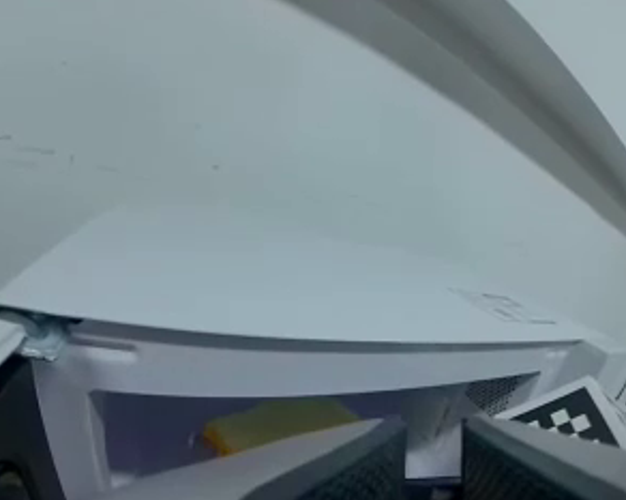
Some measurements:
Is the surface at (410,331) located more distant from the camera compared to the surface at (524,177)? (Y/N)
N.
Say the depth of the surface at (429,226).
About 68.4 cm.
From this vantage point, how far off is the surface at (434,496)?
About 15.9 cm.
distance the surface at (369,387) and the surface at (408,325)
About 4.0 cm.
i need the depth for the surface at (395,365)
About 15.2 cm.
Quick one: depth of the surface at (408,325)?
About 16.8 cm.
What is the distance between the camera and the surface at (369,387)?
About 15.1 cm.
Length of the straight line joining the surface at (524,177) and the surface at (429,226)?
About 36.0 cm.
